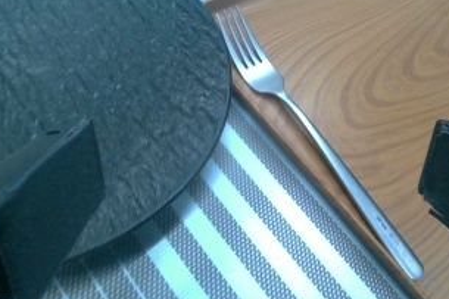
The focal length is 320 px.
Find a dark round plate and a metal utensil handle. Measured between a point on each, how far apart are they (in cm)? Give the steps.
Dark round plate: at (53, 55), depth ≈ 17.8 cm
Metal utensil handle: at (384, 230), depth ≈ 17.4 cm
Offset in the image plane ≈ 20.8 cm
Depth offset = 17.8 − 17.4 = 0.4 cm
Total distance = √(offset in the image plane² + depth offset²) = √(20.8² + 0.4²) = 20.8 cm
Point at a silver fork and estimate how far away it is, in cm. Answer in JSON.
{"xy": [261, 75], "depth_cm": 20.6}
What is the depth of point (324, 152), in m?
0.186
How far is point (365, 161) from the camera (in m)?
0.196
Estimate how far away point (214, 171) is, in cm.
17.7
